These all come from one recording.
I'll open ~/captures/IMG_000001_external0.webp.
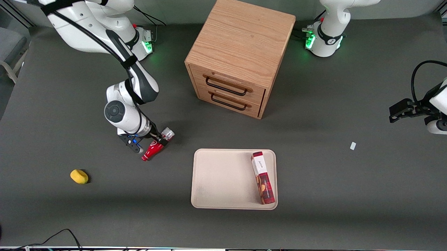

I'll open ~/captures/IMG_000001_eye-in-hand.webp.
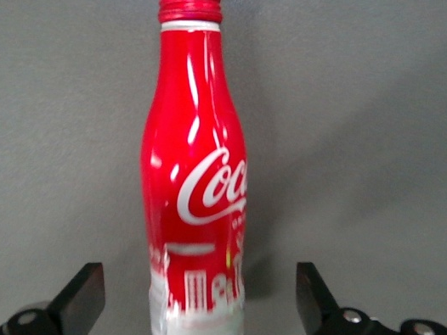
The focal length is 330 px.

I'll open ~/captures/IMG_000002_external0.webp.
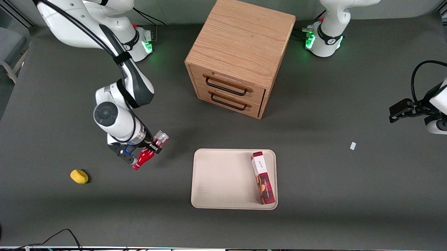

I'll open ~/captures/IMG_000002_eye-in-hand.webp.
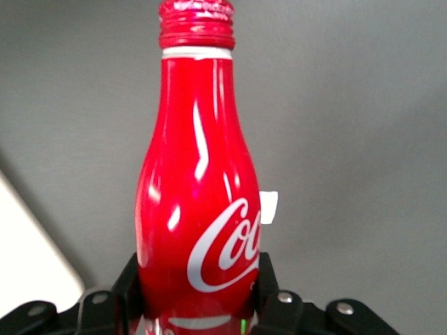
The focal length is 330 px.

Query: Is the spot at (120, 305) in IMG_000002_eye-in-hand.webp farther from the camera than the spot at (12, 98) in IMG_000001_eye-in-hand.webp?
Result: no
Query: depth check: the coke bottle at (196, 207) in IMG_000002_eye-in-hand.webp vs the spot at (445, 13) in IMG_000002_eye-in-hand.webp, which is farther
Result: the spot at (445, 13) in IMG_000002_eye-in-hand.webp
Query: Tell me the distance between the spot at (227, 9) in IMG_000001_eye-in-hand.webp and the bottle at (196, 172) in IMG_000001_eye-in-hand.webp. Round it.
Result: 4 inches
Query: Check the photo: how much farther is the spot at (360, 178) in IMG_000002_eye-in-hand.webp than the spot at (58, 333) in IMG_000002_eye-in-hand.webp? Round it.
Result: 7 inches
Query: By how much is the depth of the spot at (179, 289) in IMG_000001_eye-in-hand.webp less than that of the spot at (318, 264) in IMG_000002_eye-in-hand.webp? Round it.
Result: 6 inches
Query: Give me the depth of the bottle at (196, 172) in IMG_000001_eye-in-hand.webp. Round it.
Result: 5 inches
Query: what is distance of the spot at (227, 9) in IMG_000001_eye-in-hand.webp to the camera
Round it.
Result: 6 inches
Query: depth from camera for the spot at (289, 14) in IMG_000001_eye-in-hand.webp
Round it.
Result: 6 inches
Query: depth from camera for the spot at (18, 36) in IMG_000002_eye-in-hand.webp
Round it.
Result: 11 inches
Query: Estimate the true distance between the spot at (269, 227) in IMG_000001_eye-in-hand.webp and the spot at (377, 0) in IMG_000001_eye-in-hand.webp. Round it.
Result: 5 inches
